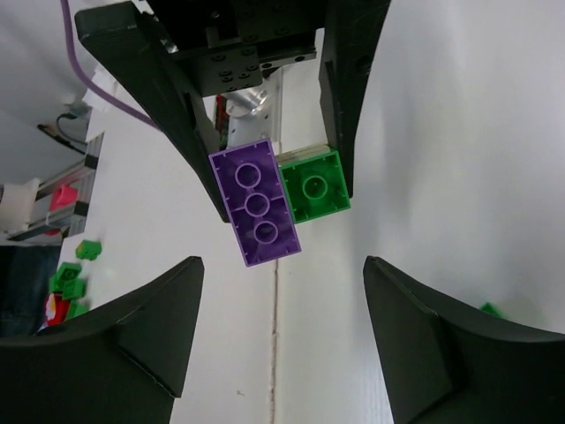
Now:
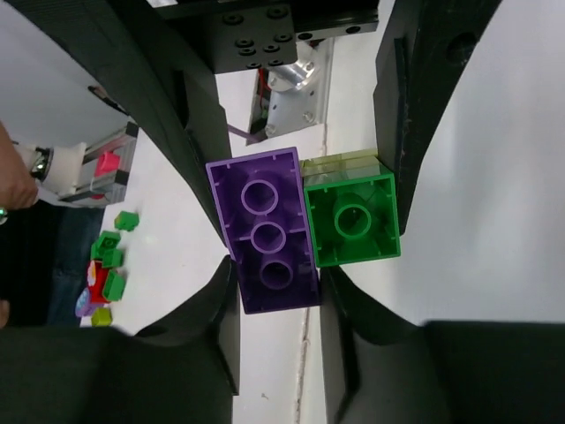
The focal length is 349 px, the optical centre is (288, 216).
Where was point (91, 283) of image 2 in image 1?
[50, 317]
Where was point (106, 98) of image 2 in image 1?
[57, 136]
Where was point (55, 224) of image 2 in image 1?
[4, 266]
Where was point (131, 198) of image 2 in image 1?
[92, 228]
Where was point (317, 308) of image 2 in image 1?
[283, 303]
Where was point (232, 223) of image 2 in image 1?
moved
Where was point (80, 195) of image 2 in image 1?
[34, 231]
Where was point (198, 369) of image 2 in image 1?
on the gripper
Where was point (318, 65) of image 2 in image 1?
[270, 93]
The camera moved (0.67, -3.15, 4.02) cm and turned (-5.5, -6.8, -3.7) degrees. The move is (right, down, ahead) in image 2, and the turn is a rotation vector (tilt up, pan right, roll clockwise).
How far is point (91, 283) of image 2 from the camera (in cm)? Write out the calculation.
In image 1: (50, 317)
Lens distortion: small
Corrected for the turn = (50, 317) rotated by (5.5, 6.8, 3.7) degrees = (106, 263)
Parallax in y = 263 − 283 = -20 px
Pixels from centre = 263 − 216 = 47 px
Depth = (focal length × move down − pixels from centre × move ahead) / parallax = (349 × (-3.15) − 47 × 4.02) / (-20) = (-1099.35 − 188.94) / (-20) = -1288.29 / (-20) = 64.4 cm
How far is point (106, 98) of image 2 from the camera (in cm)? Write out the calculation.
In image 1: (57, 136)
Lens distortion: small
Corrected for the turn = (57, 136) rotated by (5.5, 6.8, 3.7) degrees = (113, 93)
Parallax in x = 113 − 106 = 7 px, too small to triangulate
Depth by eye ≈ 135.0 cm
